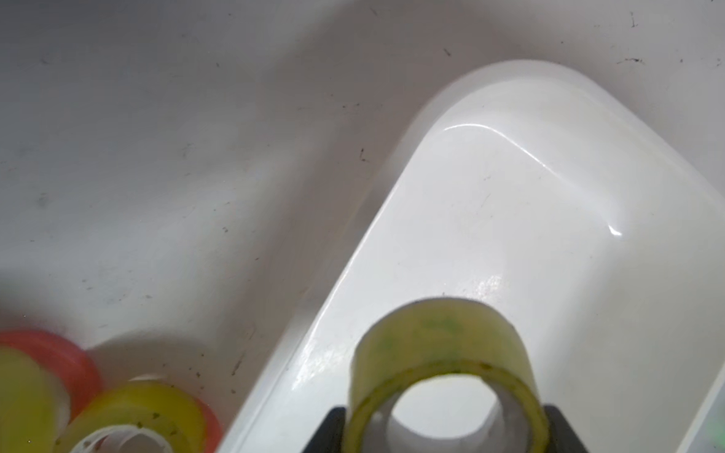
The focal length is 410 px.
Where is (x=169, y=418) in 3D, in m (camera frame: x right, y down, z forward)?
(-0.070, 0.067, 0.181)

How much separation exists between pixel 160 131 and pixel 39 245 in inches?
2.39

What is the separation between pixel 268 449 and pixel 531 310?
0.463 feet

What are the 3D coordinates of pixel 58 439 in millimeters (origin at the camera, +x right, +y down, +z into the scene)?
(-105, 70, 179)

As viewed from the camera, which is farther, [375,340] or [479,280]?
[479,280]

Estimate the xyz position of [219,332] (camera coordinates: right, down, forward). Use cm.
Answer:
(-5.9, 4.2, 20.1)

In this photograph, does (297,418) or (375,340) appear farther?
(297,418)

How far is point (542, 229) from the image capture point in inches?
7.86

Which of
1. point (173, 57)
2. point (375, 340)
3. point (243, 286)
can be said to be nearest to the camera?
point (375, 340)

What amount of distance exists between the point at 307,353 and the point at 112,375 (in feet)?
0.25

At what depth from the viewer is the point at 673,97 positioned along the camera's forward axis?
0.623 feet

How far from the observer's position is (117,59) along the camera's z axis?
0.17 m

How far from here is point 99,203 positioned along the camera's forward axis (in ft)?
0.61

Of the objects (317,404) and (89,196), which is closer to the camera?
(89,196)

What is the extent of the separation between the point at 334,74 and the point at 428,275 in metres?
0.10

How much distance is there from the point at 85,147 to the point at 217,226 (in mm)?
54

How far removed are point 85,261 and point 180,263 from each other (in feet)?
0.11

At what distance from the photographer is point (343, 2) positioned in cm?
17.3

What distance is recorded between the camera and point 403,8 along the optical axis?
175 millimetres

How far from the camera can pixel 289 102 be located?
0.594 ft

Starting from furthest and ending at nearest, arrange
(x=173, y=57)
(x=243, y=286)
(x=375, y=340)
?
(x=243, y=286) > (x=173, y=57) > (x=375, y=340)

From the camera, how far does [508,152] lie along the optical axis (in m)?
0.19

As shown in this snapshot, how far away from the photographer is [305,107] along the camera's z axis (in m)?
0.18
